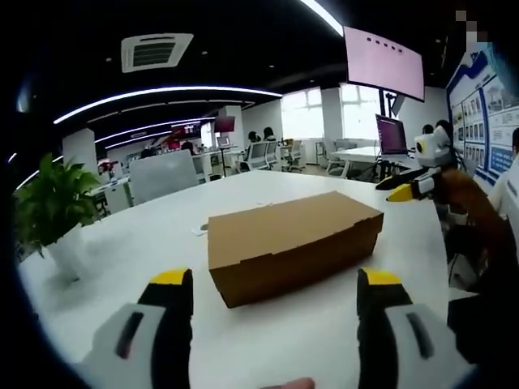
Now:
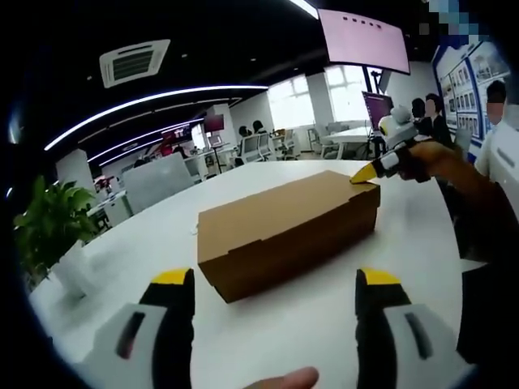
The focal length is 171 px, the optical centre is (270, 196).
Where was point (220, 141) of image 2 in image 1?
[229, 143]
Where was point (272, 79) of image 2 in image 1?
[287, 88]
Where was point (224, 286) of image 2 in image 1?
[230, 292]
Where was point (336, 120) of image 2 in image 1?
[344, 136]
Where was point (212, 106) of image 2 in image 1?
[225, 107]
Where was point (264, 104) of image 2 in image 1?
[276, 112]
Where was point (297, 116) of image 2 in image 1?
[307, 128]
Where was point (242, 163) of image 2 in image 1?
[247, 168]
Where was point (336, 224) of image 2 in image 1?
[339, 246]
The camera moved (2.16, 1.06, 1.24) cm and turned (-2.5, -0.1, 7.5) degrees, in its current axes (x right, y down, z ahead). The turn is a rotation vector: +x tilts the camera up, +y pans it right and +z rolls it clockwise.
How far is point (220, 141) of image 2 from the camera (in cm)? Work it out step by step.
In image 1: (229, 143)
Lens distortion: small
With the camera's turn undone = (229, 143) rotated by (2.5, 0.1, -7.5) degrees = (222, 141)
Parallax in x = 222 - 220 = 2 px, too small to triangulate
Estimated depth ≈ 360.9 cm
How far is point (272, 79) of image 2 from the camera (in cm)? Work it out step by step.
In image 1: (287, 88)
Lens distortion: too large to triangulate
Estimated depth ≈ 459.0 cm
